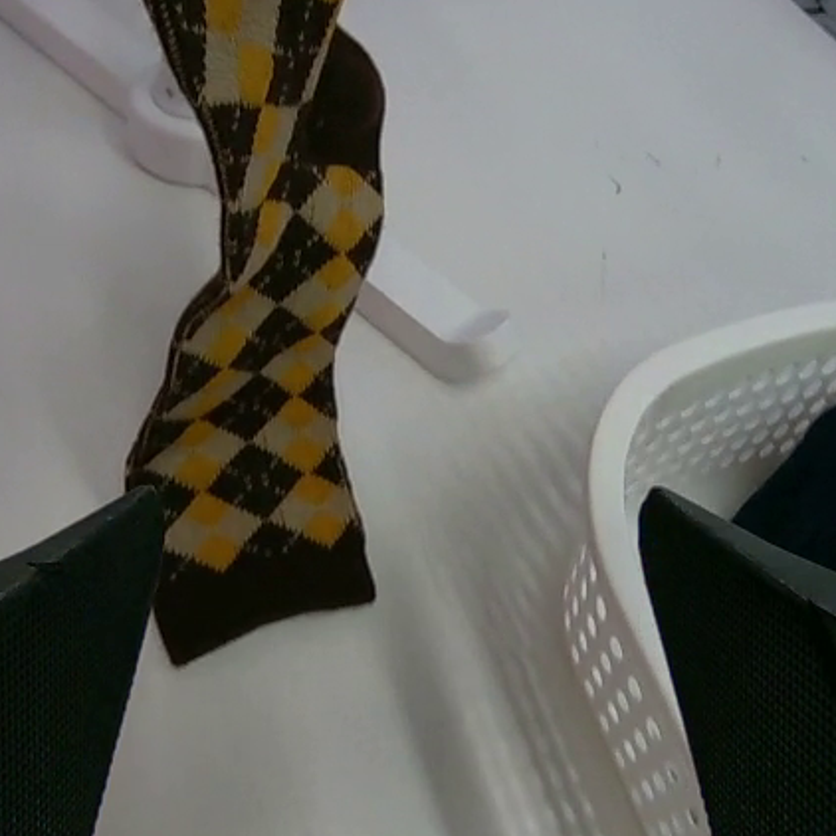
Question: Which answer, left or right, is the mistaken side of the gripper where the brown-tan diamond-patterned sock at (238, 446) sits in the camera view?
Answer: right

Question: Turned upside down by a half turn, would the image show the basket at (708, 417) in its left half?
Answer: yes

